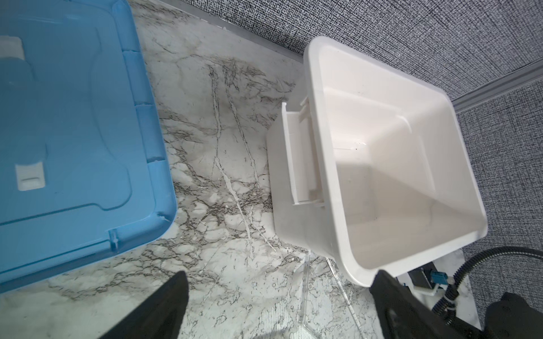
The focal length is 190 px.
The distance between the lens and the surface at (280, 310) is 11.4 inches.
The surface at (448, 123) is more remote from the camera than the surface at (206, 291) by 3.6 inches.
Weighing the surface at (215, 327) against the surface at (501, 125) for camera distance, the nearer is the surface at (215, 327).
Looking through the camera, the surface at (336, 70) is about 9.1 inches away.
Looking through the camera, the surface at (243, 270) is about 10.9 inches away.
